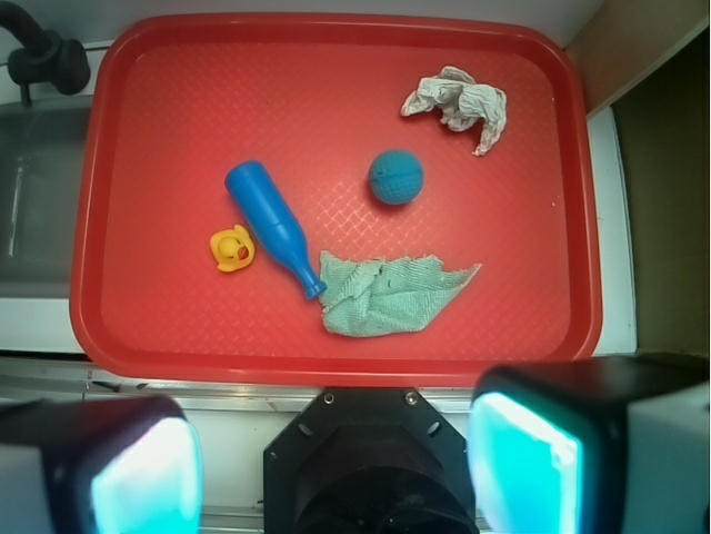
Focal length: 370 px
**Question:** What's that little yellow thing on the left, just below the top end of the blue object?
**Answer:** It is a small yellow toy duck.

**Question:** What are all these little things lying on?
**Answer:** A red plastic tray

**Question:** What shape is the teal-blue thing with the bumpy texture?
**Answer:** It is round, like a ball.

